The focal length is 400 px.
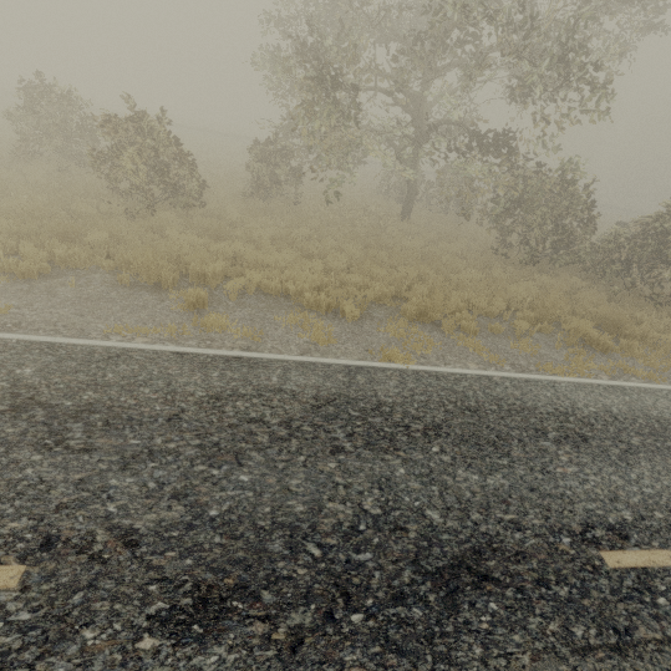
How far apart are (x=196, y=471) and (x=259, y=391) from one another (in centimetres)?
161

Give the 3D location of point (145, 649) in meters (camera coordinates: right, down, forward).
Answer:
(-1.30, 2.15, 2.64)

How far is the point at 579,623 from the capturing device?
3.27 m

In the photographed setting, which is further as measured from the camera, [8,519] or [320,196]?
[320,196]

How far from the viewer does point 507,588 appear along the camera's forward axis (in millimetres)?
3445

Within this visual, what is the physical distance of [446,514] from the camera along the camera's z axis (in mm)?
4061

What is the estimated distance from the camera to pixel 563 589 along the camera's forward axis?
3519 millimetres

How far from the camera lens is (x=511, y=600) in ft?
11.0

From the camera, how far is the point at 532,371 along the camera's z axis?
7.82 metres

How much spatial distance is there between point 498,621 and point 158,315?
22.2 feet

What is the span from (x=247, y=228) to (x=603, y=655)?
40.7ft

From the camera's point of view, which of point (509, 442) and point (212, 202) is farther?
point (212, 202)

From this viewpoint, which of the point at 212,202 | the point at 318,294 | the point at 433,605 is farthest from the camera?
the point at 212,202

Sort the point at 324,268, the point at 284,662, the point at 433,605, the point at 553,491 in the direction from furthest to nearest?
the point at 324,268 → the point at 553,491 → the point at 433,605 → the point at 284,662

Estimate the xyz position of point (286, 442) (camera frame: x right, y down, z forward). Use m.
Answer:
(-0.57, 1.27, 4.64)

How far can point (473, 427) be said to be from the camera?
5524mm

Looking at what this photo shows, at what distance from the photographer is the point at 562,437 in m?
5.65

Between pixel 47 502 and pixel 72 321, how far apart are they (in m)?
4.05

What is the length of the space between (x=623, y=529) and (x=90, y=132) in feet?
64.2

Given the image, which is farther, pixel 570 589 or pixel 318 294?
pixel 318 294

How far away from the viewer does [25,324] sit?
639 cm

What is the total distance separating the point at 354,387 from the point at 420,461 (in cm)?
162

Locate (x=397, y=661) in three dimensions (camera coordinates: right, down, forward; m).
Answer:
(0.46, 2.40, 2.81)
